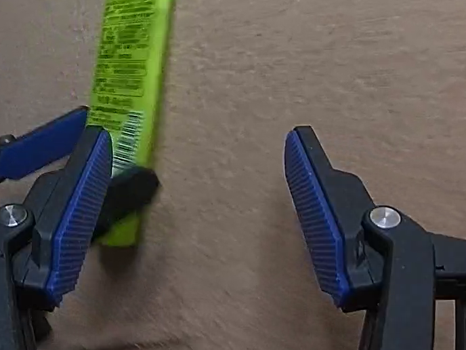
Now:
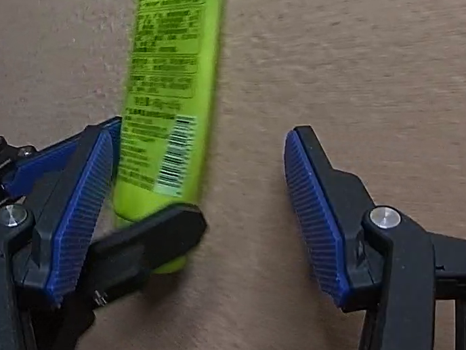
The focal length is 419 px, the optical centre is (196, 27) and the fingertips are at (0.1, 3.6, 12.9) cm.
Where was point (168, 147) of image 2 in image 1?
[121, 137]
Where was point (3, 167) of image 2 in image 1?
out of view
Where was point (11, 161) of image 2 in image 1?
out of view
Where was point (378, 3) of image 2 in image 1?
[294, 17]
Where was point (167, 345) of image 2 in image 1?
[125, 320]
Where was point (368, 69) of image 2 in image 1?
[284, 73]
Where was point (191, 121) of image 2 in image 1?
[139, 115]
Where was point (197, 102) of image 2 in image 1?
[145, 100]
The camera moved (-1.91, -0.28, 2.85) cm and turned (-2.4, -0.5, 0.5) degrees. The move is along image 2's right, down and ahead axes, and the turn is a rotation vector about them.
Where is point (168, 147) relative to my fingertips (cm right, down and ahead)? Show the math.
In image 1: (121, 137)
Lens distortion: small
Corrected for the turn = (121, 137) rotated by (2.4, 0.5, -0.5) degrees = (126, 119)
Parallax in x = 126 - 168 = -42 px
Pixels from centre = 126 - 196 = -70 px
Depth = (focal length * move right - pixels from centre * move ahead) / parallax = (419 * (-1.91) - (-70) * 2.85) / (-42) = (-800.29 - (-199.5)) / (-42) = -600.79 / (-42) = 14.3 cm
Right of the camera = (x - centre x) * depth / focal length = (168 - 196) * 14.3 / 419 = -1.0 cm
Down from the camera = (y - centre y) * depth / focal length = (147 - 27) * 14.3 / 419 = 4.1 cm
Offset = (right, down, depth) - fingertips = (-1.0, 4.1, 14.3) - (0.1, 3.6, 12.9) = (-1.1, 0.5, 1.4) cm
Between the fingers? maybe
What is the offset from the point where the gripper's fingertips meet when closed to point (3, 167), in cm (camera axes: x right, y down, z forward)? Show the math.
In image 1: out of view, so can't triangulate
Depth by eye ~ 15.5 cm
Right of the camera ~ -8.1 cm
Down from the camera ~ 5.8 cm
Offset = (right, down, depth) - fingertips = (-8.1, 5.8, 15.5) - (0.1, 3.6, 12.9) = (-8.2, 2.2, 2.6) cm
Between the fingers? no
